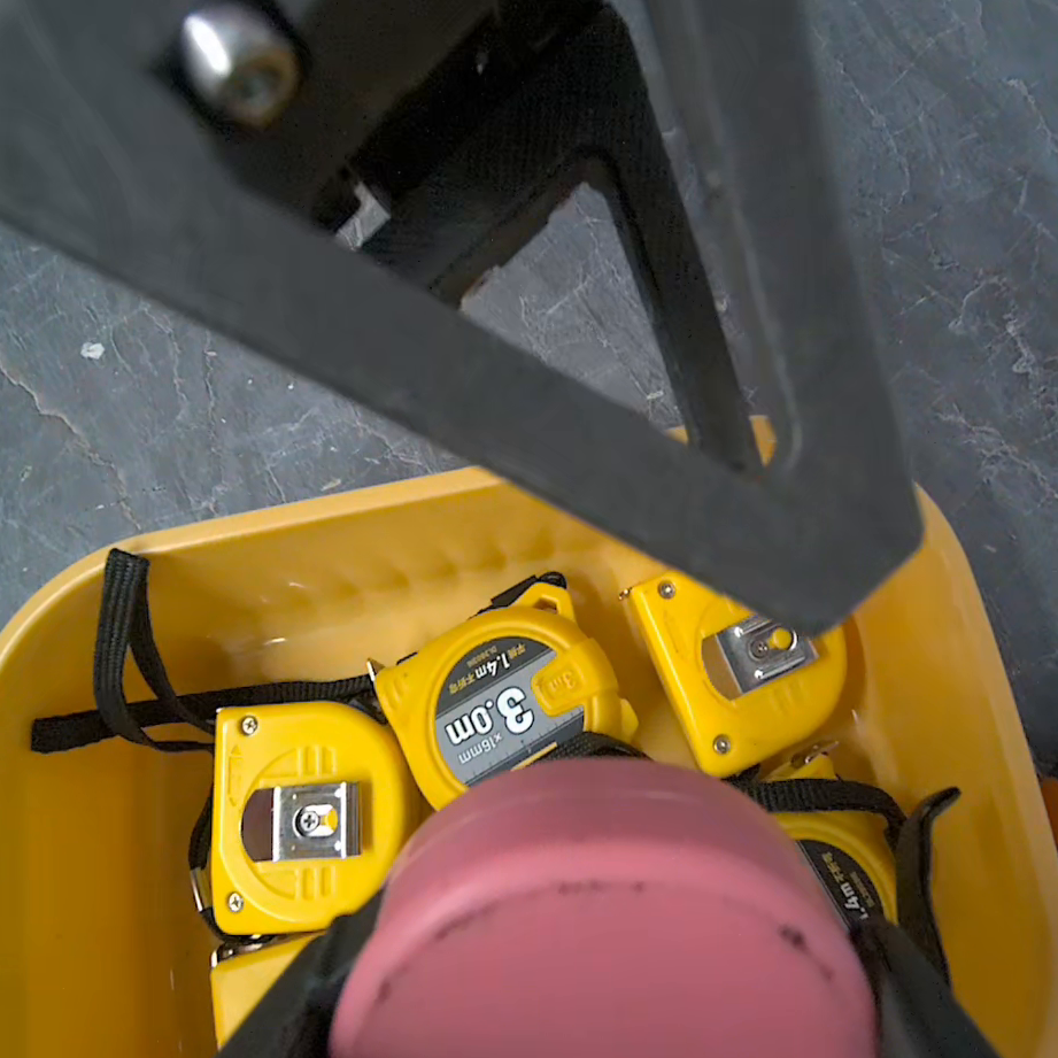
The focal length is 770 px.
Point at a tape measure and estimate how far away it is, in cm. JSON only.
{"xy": [508, 684], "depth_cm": 21.2}
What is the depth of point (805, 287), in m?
0.072
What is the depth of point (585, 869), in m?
0.076
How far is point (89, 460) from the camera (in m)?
0.262
